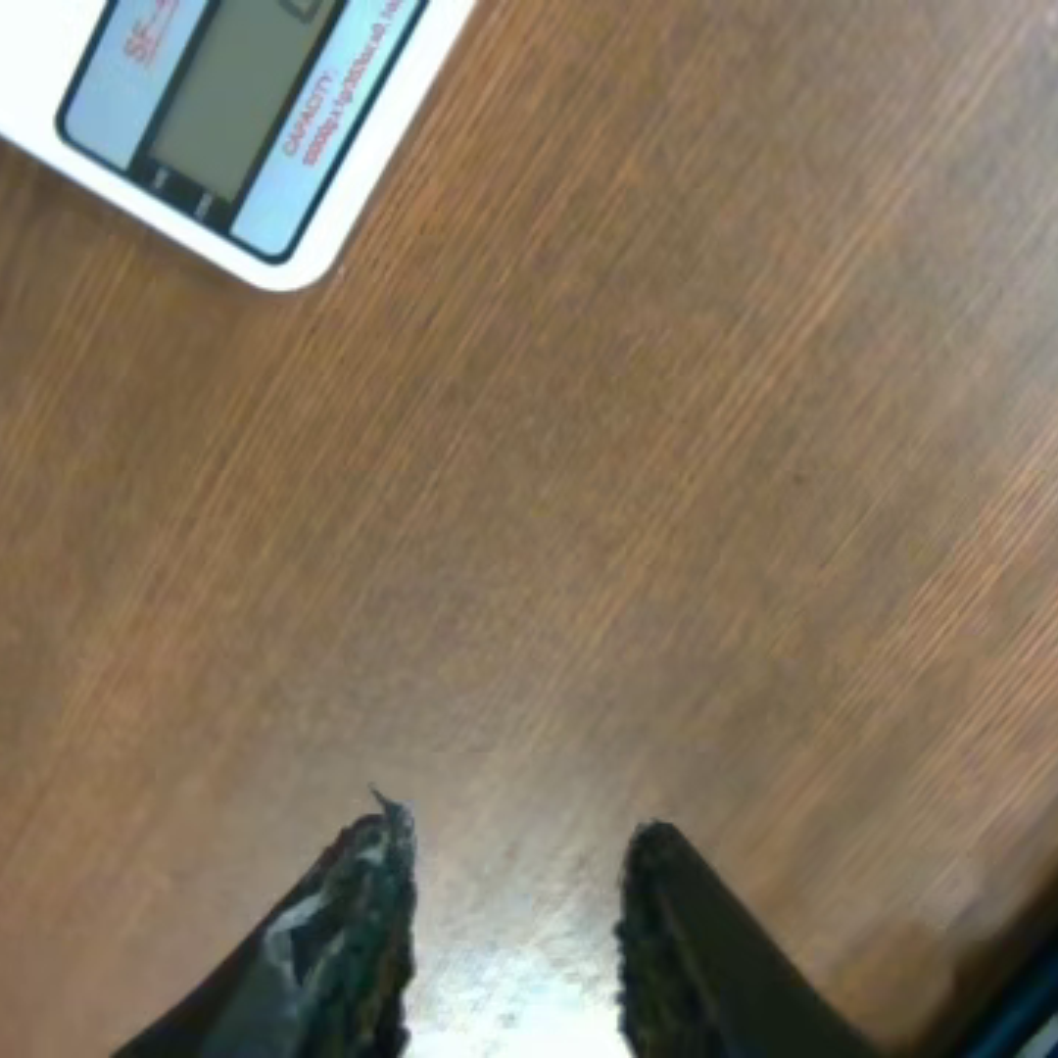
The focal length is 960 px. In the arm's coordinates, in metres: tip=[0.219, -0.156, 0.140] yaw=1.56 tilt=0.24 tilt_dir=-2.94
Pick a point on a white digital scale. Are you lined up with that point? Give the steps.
White digital scale: at (216, 107)
Where the gripper would land: (562, 536)
Gap right in the image: about -0.075 m
Gap up in the image: about 0.098 m
Image right, in the arm's axes = (cos(yaw), sin(yaw)) = (cos(1.56), sin(1.56)) = (0.011, 1.000)
Image up, in the arm's axes = (-sin(yaw), cos(yaw)) = (-1.000, 0.011)
Move = gap right * image right + gap up * image up = -0.075 * (0.011, 1.000) + 0.098 * (-1.000, 0.011) = (-0.099, -0.074) m
Target = tip + move = (0.219, -0.156) + (-0.099, -0.074) = (0.120, -0.230) m
Distance to move = sqrt((-0.099)^2 + (-0.074)^2) = 0.124 m
Lined up (within 0.02 m)? 0.124 >= 0.02, so no
